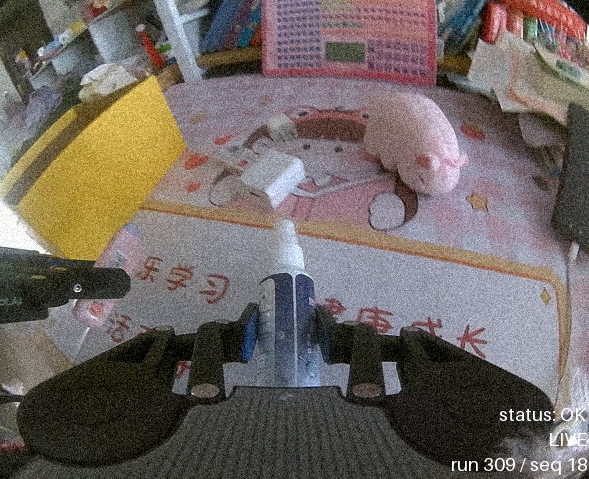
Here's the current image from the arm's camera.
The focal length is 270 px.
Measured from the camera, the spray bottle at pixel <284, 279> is 137 mm away.
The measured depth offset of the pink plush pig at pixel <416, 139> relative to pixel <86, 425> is 155 mm.
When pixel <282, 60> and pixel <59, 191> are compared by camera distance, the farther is pixel <282, 60>.
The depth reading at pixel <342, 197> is 241 mm.
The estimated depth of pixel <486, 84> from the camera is 219 mm.
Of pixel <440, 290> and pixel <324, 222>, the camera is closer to pixel <440, 290>.
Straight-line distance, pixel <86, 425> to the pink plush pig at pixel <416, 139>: 244 mm.
